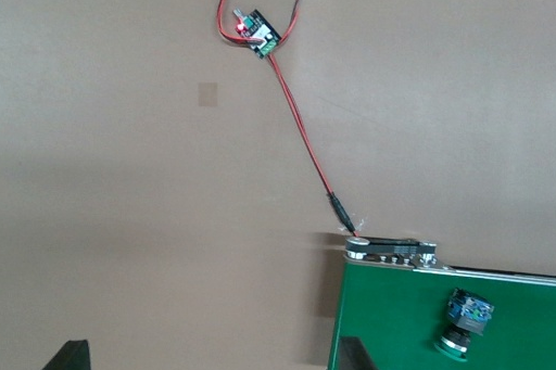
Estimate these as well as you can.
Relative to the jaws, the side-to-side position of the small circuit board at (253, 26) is 2.2 centimetres to the right.
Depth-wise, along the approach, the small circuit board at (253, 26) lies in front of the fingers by 36.4 centimetres.
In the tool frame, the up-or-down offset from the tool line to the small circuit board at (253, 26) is 22.8 centimetres up.
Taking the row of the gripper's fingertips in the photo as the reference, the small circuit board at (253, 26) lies above it.
